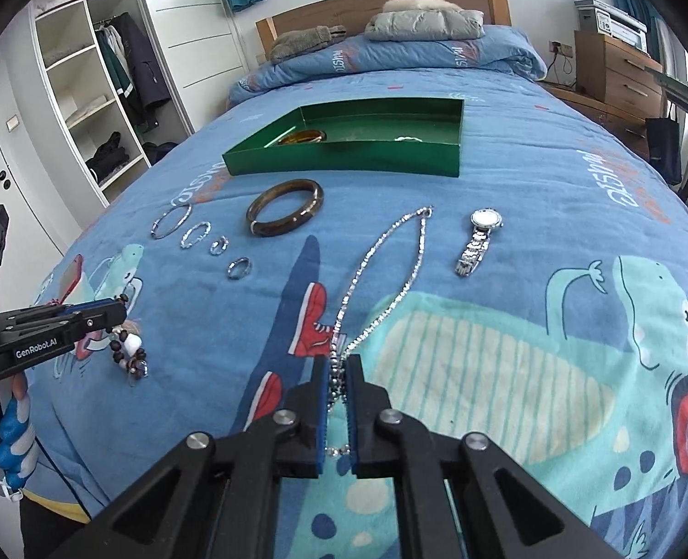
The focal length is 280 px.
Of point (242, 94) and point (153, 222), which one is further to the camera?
point (242, 94)

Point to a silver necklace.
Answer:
(387, 253)

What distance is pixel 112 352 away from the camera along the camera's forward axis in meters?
0.20

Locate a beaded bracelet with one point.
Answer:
(128,350)

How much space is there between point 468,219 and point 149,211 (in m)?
0.47

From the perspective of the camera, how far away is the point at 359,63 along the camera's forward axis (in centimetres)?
99.1

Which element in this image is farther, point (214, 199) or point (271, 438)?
point (214, 199)

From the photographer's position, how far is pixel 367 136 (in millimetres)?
349

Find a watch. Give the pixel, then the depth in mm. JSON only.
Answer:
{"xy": [478, 240], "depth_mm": 180}

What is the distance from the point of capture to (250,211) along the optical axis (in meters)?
0.25

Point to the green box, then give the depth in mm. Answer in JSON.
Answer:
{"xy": [341, 160], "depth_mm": 279}

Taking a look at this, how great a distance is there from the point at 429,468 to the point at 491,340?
0.10 m

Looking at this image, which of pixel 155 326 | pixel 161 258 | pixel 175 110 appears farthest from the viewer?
pixel 175 110

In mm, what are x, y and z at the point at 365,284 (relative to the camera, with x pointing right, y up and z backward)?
(14, -3, -175)

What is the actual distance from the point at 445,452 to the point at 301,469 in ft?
0.12

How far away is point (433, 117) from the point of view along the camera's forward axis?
376 mm

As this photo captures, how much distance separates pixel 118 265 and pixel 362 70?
1242 mm

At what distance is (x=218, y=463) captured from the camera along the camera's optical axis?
0.179ft

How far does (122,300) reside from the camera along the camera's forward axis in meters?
0.19

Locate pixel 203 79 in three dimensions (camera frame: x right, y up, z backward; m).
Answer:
(-0.850, 1.242, -1.242)

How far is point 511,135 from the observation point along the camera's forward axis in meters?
0.30
